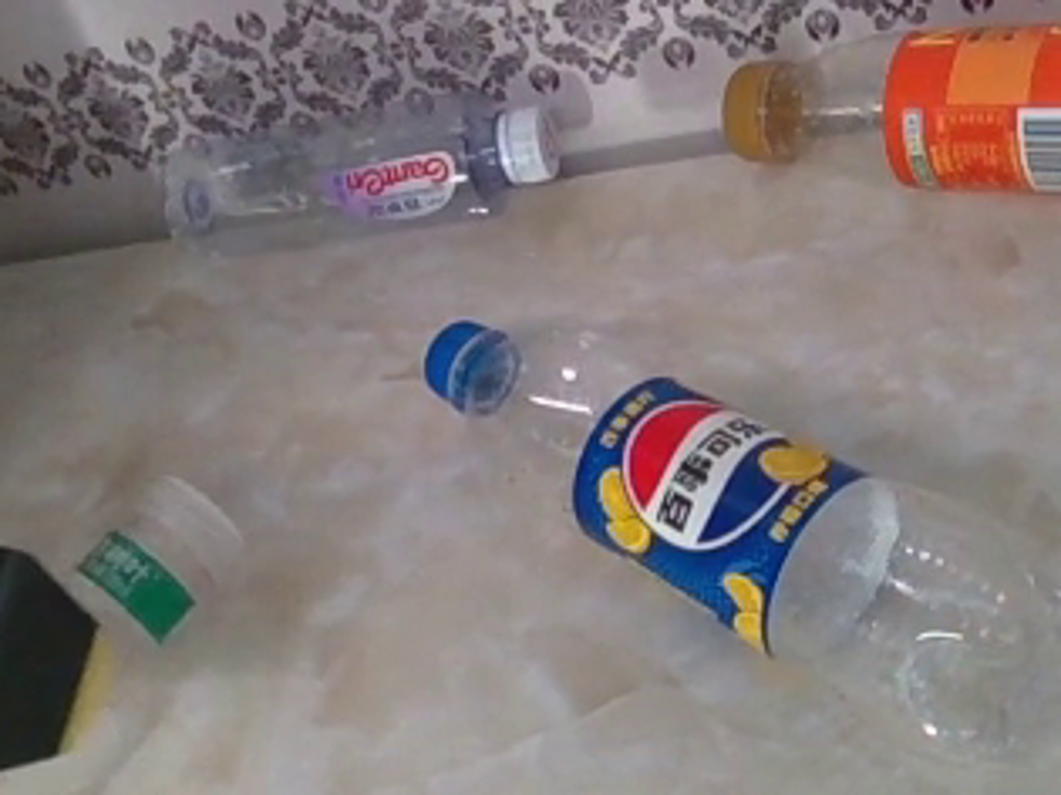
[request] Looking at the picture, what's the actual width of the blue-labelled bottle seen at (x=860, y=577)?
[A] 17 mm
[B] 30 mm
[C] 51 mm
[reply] [C]
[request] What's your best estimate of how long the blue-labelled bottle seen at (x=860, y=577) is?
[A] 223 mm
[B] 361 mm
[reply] [A]
